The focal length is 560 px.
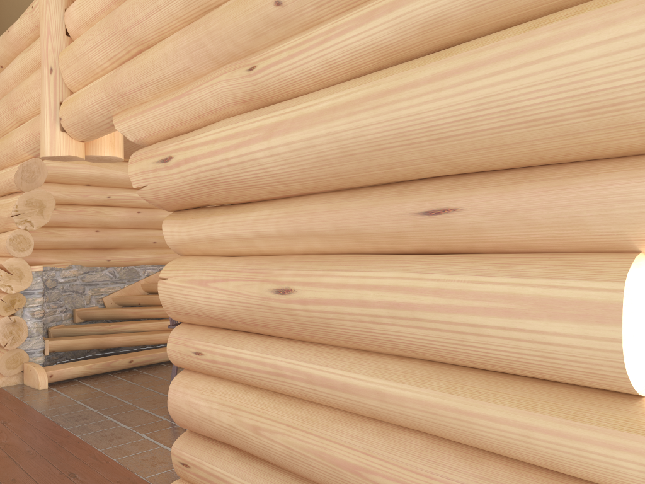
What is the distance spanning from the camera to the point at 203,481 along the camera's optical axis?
3.42 metres

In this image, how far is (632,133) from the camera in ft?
5.60

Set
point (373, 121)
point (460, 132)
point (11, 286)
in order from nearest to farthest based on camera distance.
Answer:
1. point (460, 132)
2. point (373, 121)
3. point (11, 286)

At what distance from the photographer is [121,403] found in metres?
6.17

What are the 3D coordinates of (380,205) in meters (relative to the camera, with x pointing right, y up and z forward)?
(0.26, 0.16, 2.48)

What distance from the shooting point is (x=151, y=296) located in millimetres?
9230

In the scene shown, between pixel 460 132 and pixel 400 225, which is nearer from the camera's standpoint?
pixel 460 132

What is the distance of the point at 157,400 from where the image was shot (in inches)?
246

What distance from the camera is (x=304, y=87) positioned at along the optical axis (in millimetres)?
2873

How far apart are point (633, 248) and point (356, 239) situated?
3.90ft

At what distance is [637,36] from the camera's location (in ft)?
5.21

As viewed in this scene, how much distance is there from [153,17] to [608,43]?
10.6 feet

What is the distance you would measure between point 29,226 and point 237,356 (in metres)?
5.10

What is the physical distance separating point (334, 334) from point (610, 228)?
1.27 metres

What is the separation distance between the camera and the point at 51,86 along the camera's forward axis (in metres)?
5.34

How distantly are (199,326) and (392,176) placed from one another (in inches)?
72.9

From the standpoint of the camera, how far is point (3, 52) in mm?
6996

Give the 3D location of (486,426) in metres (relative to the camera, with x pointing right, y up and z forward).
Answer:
(0.59, -0.66, 1.99)

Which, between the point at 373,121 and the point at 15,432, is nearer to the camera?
the point at 373,121

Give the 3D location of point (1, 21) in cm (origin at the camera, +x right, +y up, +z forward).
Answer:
(-520, 357, 906)

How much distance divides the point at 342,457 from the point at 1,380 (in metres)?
6.17

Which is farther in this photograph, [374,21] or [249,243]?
[249,243]

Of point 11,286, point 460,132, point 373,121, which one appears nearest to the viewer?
point 460,132
